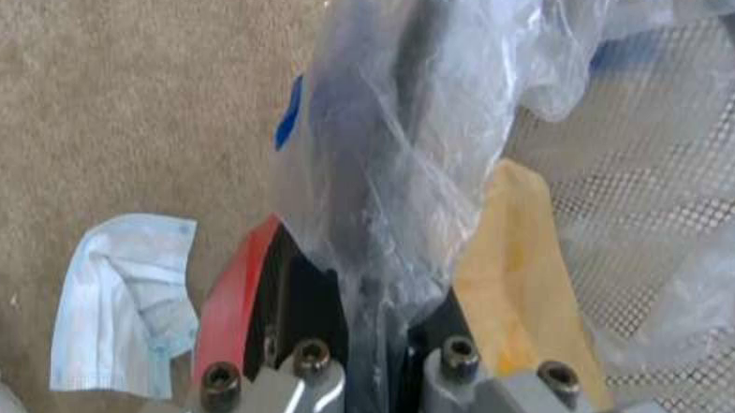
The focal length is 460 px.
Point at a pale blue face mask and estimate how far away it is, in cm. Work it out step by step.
Position in the image: (127, 317)
Opposite edges: (61, 298), (192, 309)
Size in pixels = sqrt((192 - 61)**2 + (309 - 298)**2) = 131 px
True size ~ 10.2 cm
Distance from the camera = focal length * true size / size in pixels = 460 * 10.2 / 131 = 35.8 cm
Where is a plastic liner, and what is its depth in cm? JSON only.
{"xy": [408, 124], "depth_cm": 10.3}
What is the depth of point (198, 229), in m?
0.40
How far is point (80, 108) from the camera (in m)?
0.38
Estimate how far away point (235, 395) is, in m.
0.09
